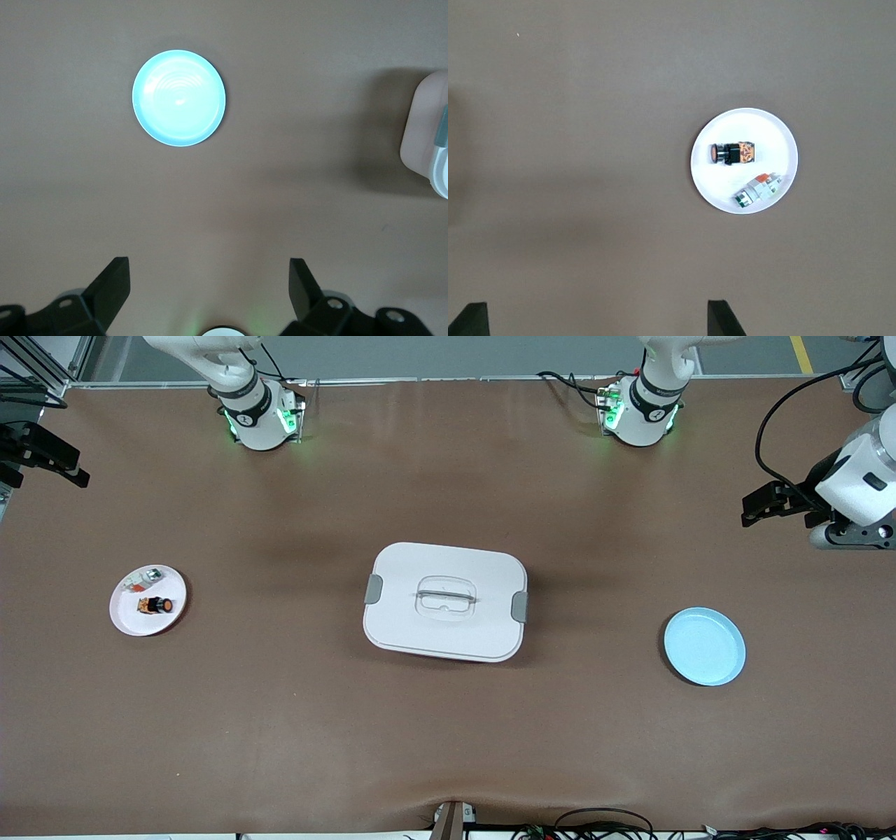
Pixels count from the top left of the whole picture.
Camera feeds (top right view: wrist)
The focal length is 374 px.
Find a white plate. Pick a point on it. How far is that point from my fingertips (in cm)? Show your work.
Where the fingertips would meet: pixel (597, 308), depth: about 16.4 cm
White plate: pixel (716, 181), depth: about 65.9 cm
Ahead = object depth - fingertip depth = 65.9 - 16.4 = 49.5 cm
Right of the fingertips: about 17.8 cm
Down from the fingertips: about -4.5 cm
Total distance = sqrt(ahead^2 + right^2 + down^2) = sqrt(49.5^2 + 17.8^2 + (-4.5)^2) = 52.8 cm
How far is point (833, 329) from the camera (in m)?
0.70
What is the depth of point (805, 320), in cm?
70.1
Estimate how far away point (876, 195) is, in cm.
66.1
